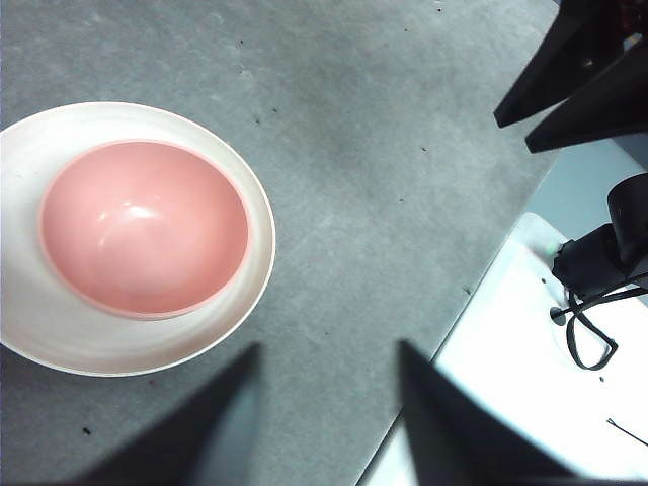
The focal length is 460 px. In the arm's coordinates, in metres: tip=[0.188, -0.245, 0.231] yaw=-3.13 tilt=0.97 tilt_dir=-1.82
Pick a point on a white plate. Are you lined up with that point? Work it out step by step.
White plate: at (51, 326)
Spot straight below the gripper: (221, 459)
Error right in the picture ≈ -0.102 m
Error up in the picture ≈ 0.051 m
Picture right, in the arm's axes = (cos(yaw), sin(yaw)) = (cos(-3.13), sin(-3.13)) = (-1.000, -0.012)
Picture up, in the arm's axes = (-sin(yaw), cos(yaw)) = (0.012, -1.000)
Move = error right × picture right + error up × picture up = -0.102 × (-1.000, -0.012) + 0.051 × (0.012, -1.000) = (0.103, -0.050) m
Goal = tip + move = (0.188, -0.245) + (0.103, -0.050) = (0.291, -0.295) m
Distance to move = √(0.103² + (-0.050)²) = 0.114 m
Lined up (within 0.02 m)? 0.114 ≥ 0.02, so no
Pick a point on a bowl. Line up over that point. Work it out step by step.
Bowl: at (145, 235)
Spot straight below the gripper: (221, 459)
Error right in the picture ≈ -0.073 m
Error up in the picture ≈ 0.140 m
Picture right, in the arm's axes = (cos(yaw), sin(yaw)) = (cos(-3.13), sin(-3.13)) = (-1.000, -0.012)
Picture up, in the arm's axes = (-sin(yaw), cos(yaw)) = (0.012, -1.000)
Move = error right × picture right + error up × picture up = -0.073 × (-1.000, -0.012) + 0.140 × (0.012, -1.000) = (0.075, -0.139) m
Goal = tip + move = (0.188, -0.245) + (0.075, -0.139) = (0.263, -0.384) m
Distance to move = √(0.075² + (-0.139)²) = 0.158 m
Lined up before the move (within 0.02 m)? 0.158 ≥ 0.02, so no
